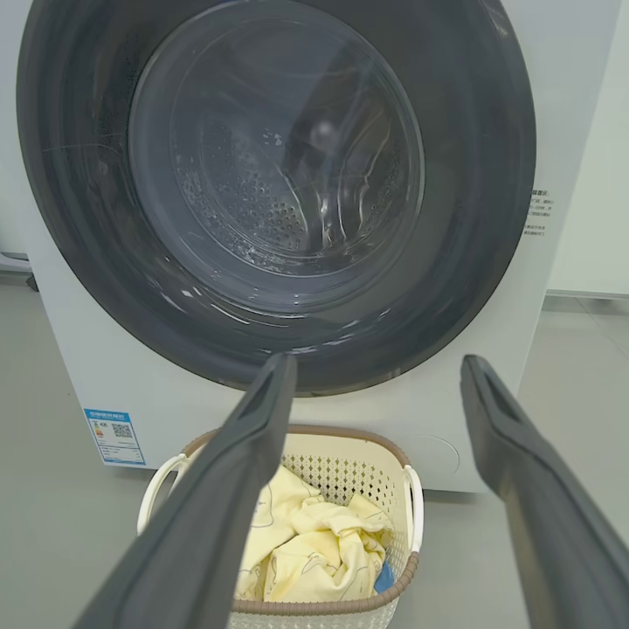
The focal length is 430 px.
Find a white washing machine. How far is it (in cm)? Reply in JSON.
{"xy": [290, 162], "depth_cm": 45.4}
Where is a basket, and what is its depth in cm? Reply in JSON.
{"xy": [348, 461], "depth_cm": 57.9}
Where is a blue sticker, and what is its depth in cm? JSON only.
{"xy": [111, 426], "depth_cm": 59.0}
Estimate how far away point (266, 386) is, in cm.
9.9
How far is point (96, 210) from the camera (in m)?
0.427
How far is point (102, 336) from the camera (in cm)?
51.7
